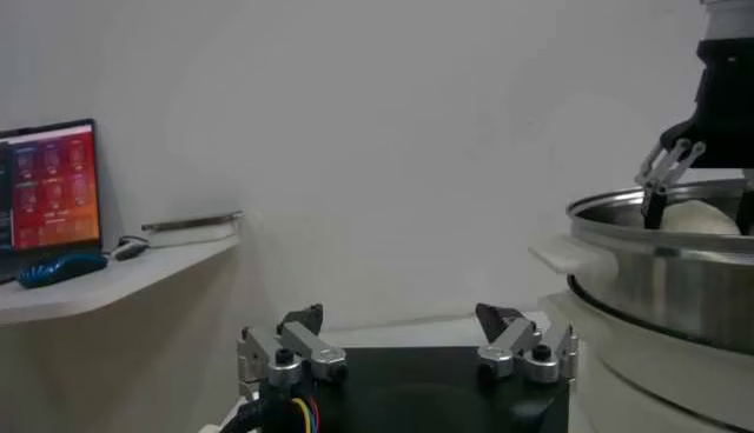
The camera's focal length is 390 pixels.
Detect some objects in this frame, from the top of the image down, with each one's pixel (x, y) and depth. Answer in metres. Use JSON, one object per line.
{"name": "laptop", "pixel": [50, 192], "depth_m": 0.716}
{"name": "blue computer mouse", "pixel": [67, 266], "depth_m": 0.483}
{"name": "stainless steel steamer pot", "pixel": [695, 287], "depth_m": 0.236}

